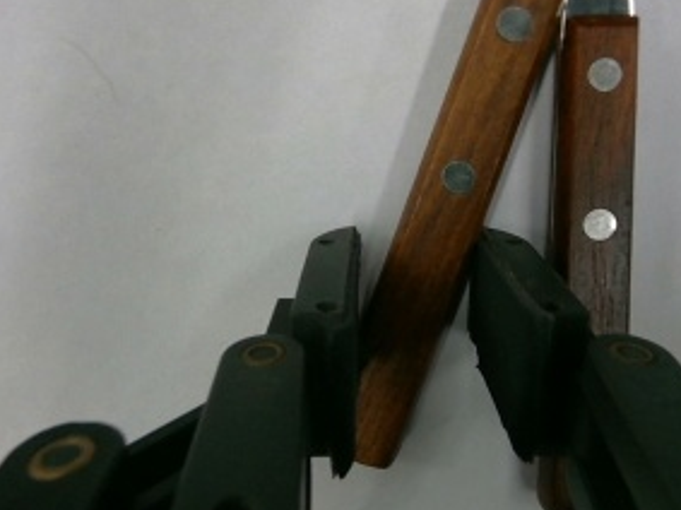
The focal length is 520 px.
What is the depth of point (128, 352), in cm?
11.6
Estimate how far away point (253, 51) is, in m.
0.104
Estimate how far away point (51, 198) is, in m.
0.112
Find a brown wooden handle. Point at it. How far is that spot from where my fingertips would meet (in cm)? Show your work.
Where the fingertips would meet: at (417, 268), depth ≈ 11.4 cm
Brown wooden handle: at (417, 292), depth ≈ 9.3 cm
Forward = object depth - fingertip depth = 9.3 - 11.4 = -2.1 cm
Right of the fingertips ≈ -0.2 cm
Down from the fingertips ≈ 0.3 cm
Distance = sqrt(forward^2 + right^2 + down^2) = sqrt((-2.1)^2 + (-0.2)^2 + 0.3^2) = 2.1 cm
